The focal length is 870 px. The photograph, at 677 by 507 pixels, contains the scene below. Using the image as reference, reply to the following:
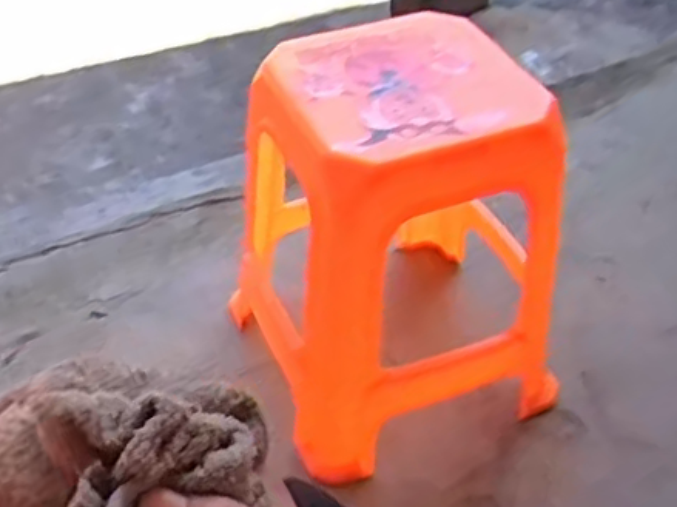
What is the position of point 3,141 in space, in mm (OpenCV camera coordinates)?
(-857, -288, 2196)

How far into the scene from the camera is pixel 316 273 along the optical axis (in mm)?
913

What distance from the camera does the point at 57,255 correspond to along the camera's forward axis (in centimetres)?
126.0

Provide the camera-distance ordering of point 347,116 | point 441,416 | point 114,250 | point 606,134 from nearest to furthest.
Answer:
point 347,116, point 441,416, point 114,250, point 606,134

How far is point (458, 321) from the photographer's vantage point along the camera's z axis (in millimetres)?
1330

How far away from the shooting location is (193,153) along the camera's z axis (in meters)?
2.192

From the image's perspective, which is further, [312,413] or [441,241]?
[441,241]

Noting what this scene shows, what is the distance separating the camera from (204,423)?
315 millimetres

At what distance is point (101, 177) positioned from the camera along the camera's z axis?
1997 mm

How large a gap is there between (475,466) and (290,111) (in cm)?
52.5

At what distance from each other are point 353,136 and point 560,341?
0.459m

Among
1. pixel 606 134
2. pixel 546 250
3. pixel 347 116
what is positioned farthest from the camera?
pixel 606 134

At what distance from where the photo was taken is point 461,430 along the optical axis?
3.641ft

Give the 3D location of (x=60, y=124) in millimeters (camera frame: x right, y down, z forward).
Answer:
(-837, -391, 2593)

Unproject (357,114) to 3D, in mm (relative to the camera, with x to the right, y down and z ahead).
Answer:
(18, -137, 862)

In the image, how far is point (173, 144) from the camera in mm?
2336

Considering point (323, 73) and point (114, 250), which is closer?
point (323, 73)

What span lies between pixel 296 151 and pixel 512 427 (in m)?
0.463

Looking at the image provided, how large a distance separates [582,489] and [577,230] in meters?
0.476

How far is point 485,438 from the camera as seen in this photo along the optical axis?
3.616 feet

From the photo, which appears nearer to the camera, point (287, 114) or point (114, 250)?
point (287, 114)

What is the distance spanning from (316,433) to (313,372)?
89 millimetres

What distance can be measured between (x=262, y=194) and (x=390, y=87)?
26.0 centimetres
